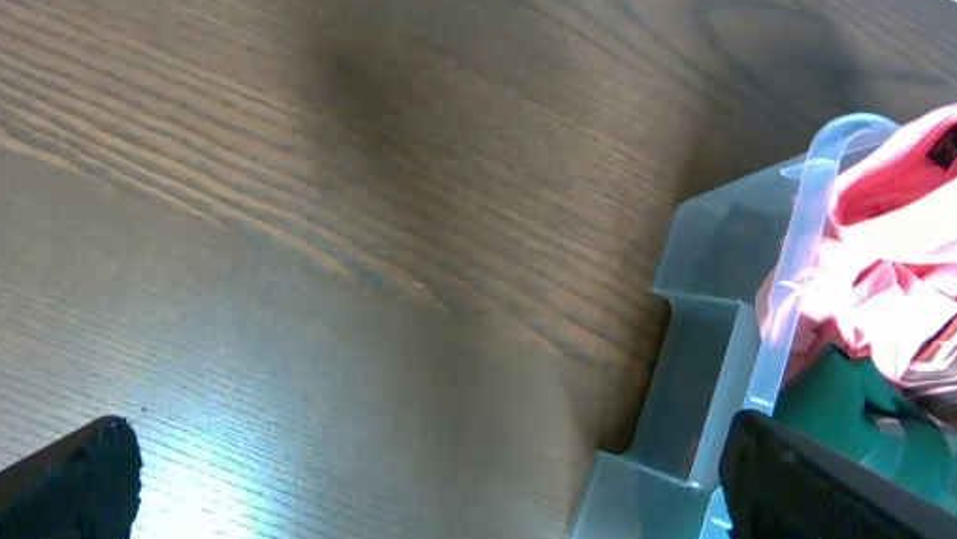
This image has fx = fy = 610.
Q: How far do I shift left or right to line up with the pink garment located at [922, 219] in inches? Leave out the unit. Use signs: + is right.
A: 8.0
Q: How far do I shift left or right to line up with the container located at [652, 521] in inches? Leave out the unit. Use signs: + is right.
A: 4.8
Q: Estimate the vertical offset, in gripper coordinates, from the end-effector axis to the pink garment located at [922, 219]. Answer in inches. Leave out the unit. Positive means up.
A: -1.2
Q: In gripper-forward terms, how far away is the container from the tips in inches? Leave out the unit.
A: 5.6
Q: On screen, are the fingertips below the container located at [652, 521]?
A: no
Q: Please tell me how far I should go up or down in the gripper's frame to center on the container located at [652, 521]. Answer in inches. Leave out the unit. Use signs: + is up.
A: -7.8
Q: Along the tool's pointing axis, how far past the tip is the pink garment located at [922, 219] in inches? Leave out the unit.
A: 5.9
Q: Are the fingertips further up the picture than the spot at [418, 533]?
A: yes
